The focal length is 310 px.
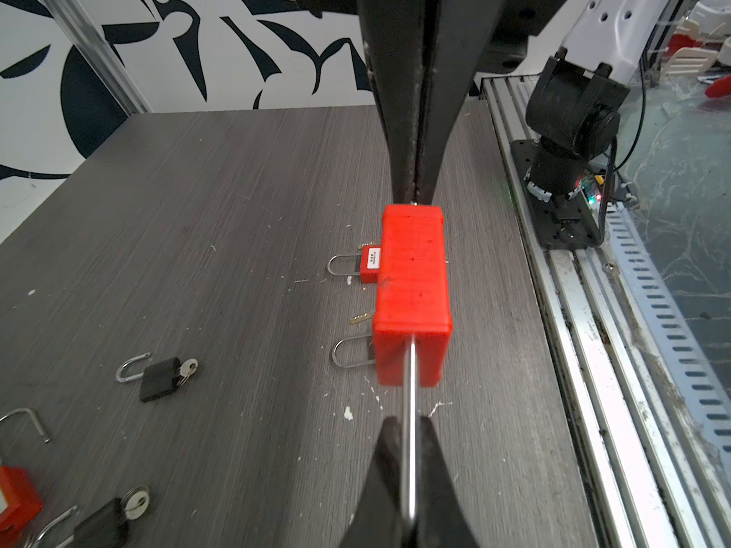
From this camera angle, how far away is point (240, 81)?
0.65 m

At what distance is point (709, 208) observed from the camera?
331mm

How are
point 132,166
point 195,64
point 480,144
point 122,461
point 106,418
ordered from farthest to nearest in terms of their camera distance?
point 195,64, point 132,166, point 480,144, point 106,418, point 122,461

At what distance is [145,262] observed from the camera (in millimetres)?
432

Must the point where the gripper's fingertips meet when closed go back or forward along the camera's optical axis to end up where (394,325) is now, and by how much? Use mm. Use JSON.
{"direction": "back", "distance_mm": 19}

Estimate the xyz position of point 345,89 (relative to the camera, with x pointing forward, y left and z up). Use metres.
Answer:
(0.635, 0.037, 0.361)

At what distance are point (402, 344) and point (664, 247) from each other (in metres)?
0.42

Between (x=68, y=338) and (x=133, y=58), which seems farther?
(x=133, y=58)

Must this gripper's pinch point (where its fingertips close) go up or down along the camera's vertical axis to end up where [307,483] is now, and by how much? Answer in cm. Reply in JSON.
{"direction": "down", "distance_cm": 11.1}

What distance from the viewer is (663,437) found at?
0.23 meters

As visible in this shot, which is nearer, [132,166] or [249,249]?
[249,249]

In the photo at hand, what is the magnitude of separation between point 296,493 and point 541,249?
13.38 inches

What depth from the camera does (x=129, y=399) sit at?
33.1cm

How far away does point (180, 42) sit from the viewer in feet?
2.01

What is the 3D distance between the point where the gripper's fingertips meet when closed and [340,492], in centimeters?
19.8

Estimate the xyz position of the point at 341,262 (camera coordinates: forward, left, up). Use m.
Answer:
(0.382, 0.026, 0.014)

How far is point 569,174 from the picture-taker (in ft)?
1.12

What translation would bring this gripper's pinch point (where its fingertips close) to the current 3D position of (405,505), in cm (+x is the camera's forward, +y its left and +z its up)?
(-3.4, 0.4, 0.5)

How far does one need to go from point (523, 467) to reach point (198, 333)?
0.34 meters

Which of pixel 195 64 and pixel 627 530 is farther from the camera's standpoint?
pixel 195 64

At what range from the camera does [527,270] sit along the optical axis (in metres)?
0.33

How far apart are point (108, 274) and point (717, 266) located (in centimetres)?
72.0

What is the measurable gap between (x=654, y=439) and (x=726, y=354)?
11.4 cm

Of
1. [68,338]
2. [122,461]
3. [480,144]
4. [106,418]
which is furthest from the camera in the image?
[480,144]

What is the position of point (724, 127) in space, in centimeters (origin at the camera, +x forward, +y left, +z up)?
(40.4, -56.9, 21.7)

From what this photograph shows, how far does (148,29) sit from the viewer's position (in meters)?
0.60

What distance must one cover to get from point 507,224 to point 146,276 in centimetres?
45.8
